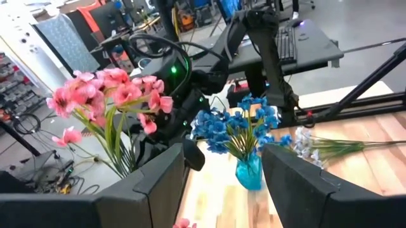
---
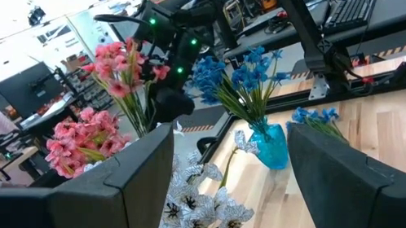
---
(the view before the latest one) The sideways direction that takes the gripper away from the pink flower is right.
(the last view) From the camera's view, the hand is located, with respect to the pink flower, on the right.
